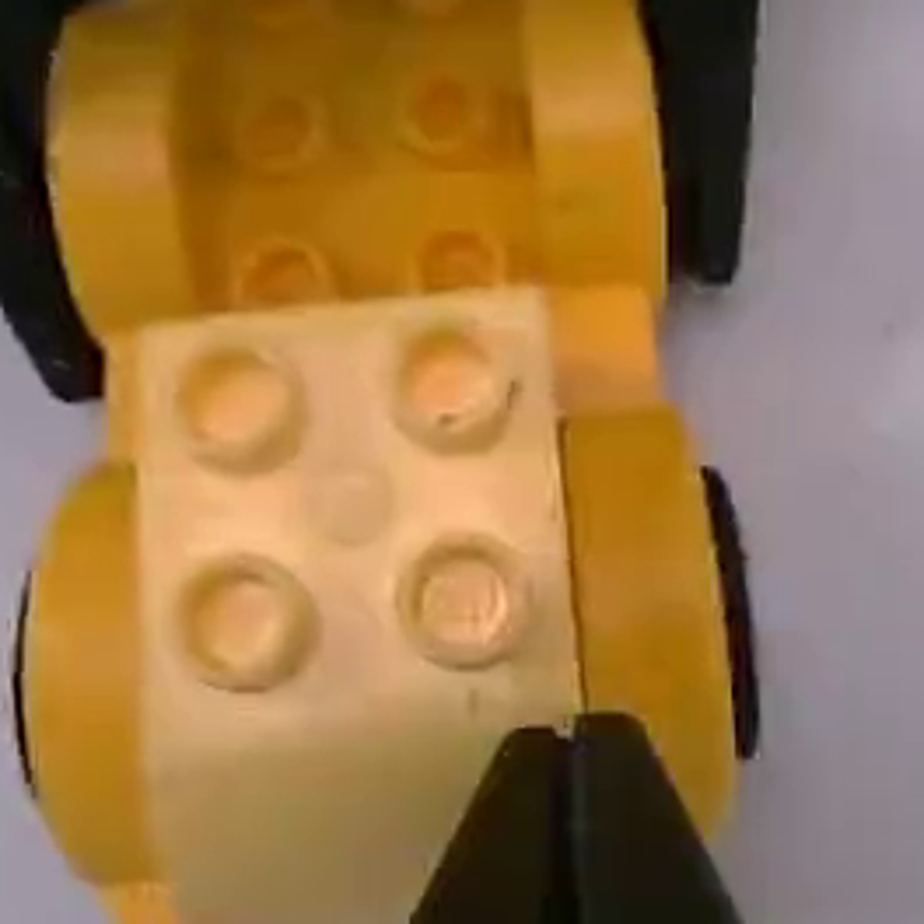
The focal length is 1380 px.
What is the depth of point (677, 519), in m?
0.107
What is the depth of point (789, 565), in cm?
14.0
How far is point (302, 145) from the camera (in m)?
0.129
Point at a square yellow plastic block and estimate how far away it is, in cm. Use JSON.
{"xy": [348, 463], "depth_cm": 10.6}
